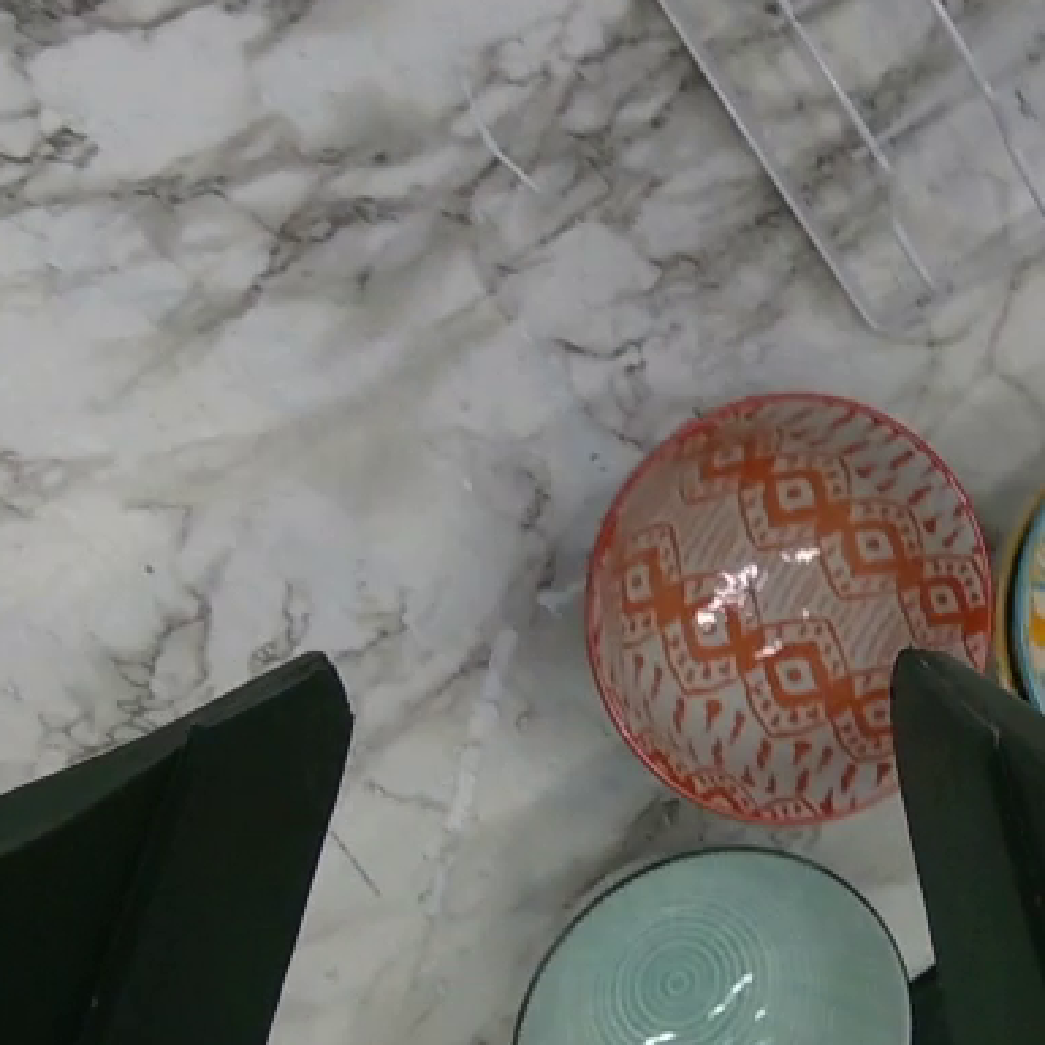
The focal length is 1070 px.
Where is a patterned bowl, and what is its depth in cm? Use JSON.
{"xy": [796, 541], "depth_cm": 33.6}
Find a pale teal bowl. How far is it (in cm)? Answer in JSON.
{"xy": [717, 1021], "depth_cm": 33.2}
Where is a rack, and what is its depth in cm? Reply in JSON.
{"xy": [959, 63], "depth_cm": 35.7}
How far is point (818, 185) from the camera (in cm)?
34.6
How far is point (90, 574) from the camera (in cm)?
29.8
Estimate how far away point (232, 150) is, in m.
0.30
